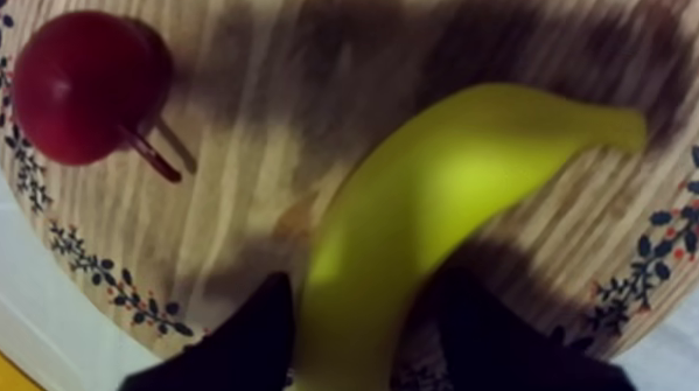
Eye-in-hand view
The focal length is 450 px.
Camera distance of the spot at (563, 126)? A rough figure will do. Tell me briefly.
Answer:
Estimated at 4 in.
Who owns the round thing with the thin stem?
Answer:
The photo can't tell me that.
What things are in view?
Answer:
A banana, a round red object with a stem, a round wood-patterned surface with a leafy border, and two dark gripper fingers are in view.
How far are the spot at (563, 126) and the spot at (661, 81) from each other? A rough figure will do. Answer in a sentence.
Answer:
It comes to 2 in.
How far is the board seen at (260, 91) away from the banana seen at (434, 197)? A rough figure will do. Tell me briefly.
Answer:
Close to 3 in.
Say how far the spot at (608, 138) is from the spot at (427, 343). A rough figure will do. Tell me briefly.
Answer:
approx 4 in
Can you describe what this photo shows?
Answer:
A yellow banana lies between two dark gripper fingers on a round surface with a wood-grain look and a leafy pattern with red berries around its edge. A round red object with a thin stem sits at the upper left. Dark shadows fall across the surface, and a white area shows beyond its edge.
